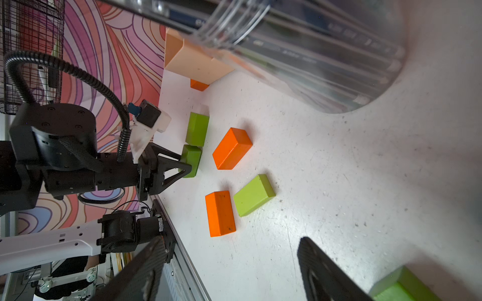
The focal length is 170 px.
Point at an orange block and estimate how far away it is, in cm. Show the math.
Location: (235, 145)
Opposite edges: (216, 166), (245, 131)
Size in the image = √((245 - 216)² + (166 - 131)²) = 45 px
True size ≈ 6.7 cm
Distance = focal length × true size / size in the image = 170 × 6.7 / 45 = 25.3 cm
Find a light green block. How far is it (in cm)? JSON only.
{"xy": [256, 192], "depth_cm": 21.5}
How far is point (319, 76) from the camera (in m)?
0.106
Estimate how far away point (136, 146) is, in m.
0.274
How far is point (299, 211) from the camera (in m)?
0.186
